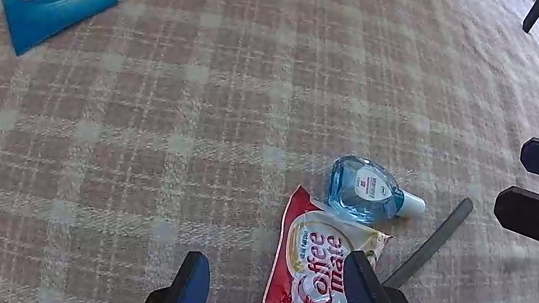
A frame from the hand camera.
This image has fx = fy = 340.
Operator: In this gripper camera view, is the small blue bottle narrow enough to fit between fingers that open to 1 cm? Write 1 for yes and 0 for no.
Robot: 0
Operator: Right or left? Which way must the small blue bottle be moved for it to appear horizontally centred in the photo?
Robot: left
